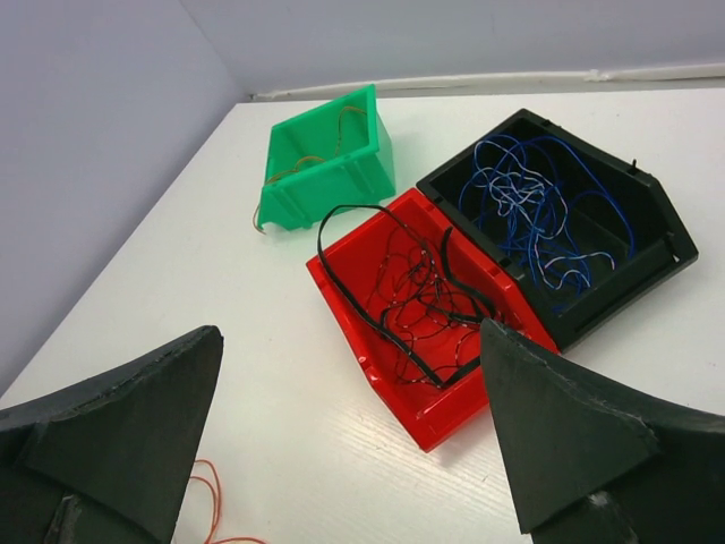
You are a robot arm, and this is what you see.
> left or right of the gripper, the red bin near (391, 397)? Format: JSON
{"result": "right"}
> am i left of the black bin near (600, 312)
Format: JSON
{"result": true}
> lateral delta fingertips to the green bin near (329, 190)
In cm, please. Format: JSON Count right as positive.
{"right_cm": -3.3}
